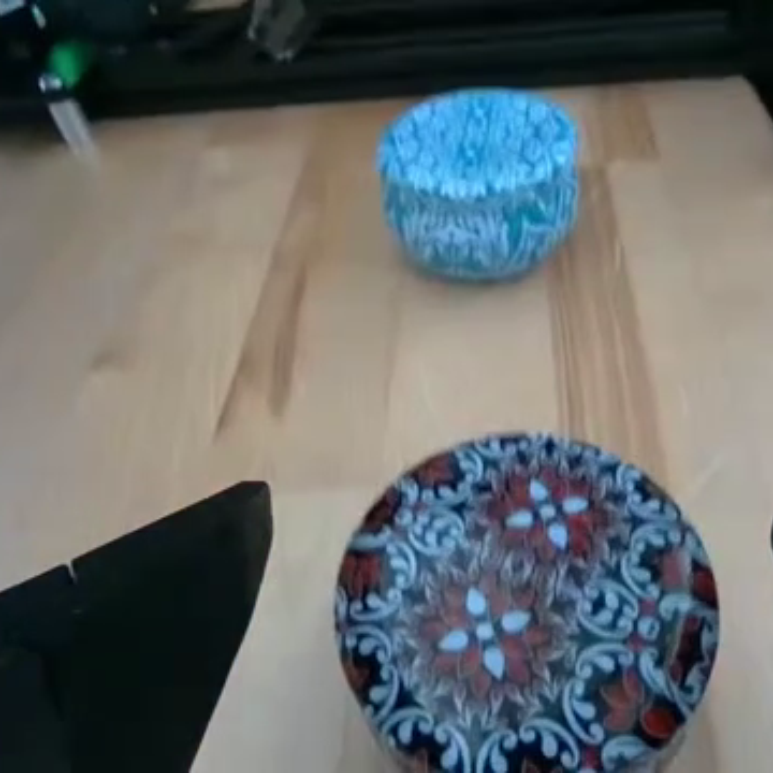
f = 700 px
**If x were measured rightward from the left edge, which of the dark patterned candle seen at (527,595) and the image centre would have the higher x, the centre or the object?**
the object

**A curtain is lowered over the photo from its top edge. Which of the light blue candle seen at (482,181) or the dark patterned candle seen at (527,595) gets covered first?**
the light blue candle

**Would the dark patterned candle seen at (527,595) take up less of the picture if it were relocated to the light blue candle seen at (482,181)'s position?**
yes

